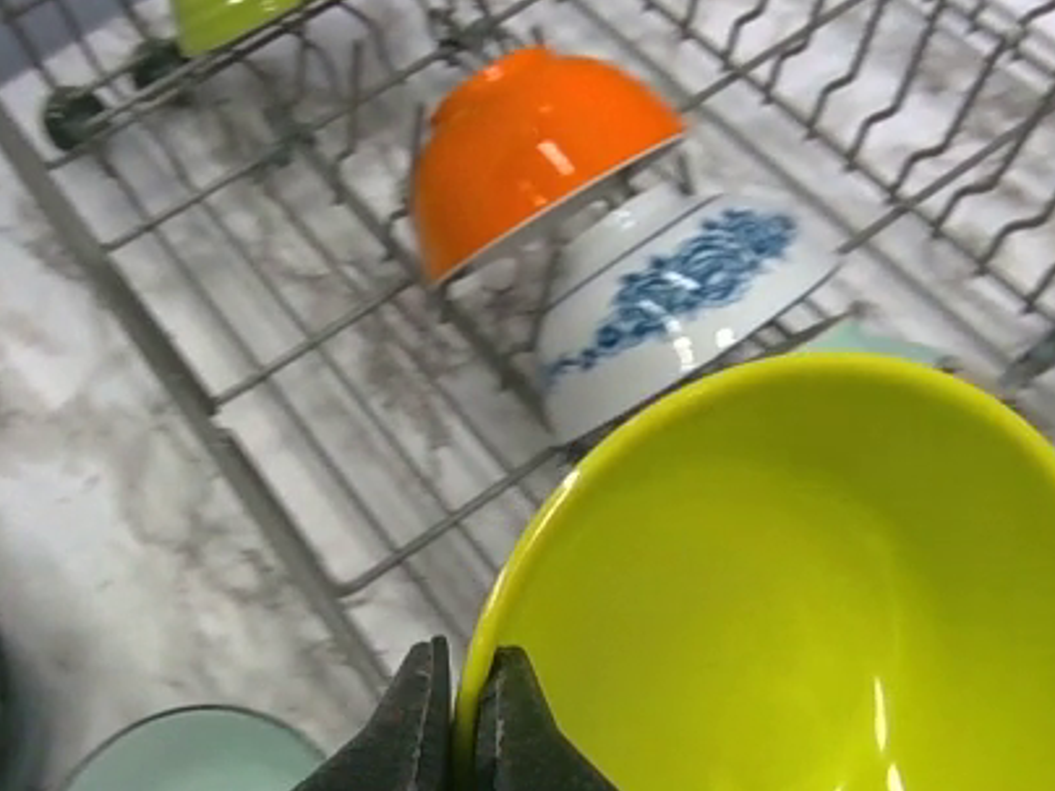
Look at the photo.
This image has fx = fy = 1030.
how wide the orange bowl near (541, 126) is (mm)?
93mm
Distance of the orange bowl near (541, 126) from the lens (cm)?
35.0cm
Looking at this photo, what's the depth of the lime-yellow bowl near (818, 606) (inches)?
7.2in
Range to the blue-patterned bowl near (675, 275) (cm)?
31.8cm
